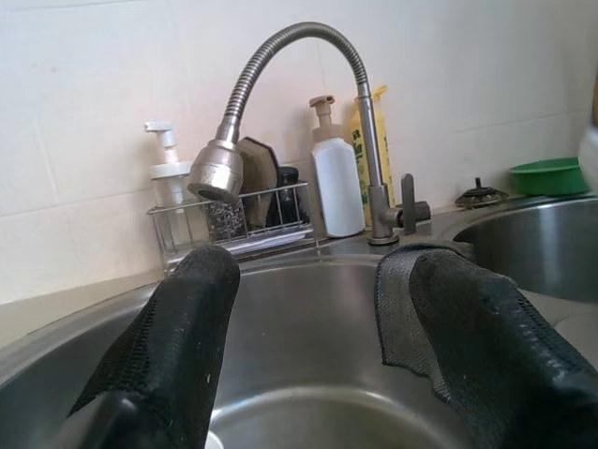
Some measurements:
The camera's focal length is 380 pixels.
The estimated depth of point column 28, row 387 from the camera is 11.7 in.
In this image, the depth of point column 325, row 96 is roughly 19.8 in.
The distance between the lens and the faucet at column 246, row 82 is 13.0 in.
Looking through the camera, point column 196, row 275 is about 3.2 in away.
In this image, the depth of point column 228, row 255 is roughly 4.1 in.
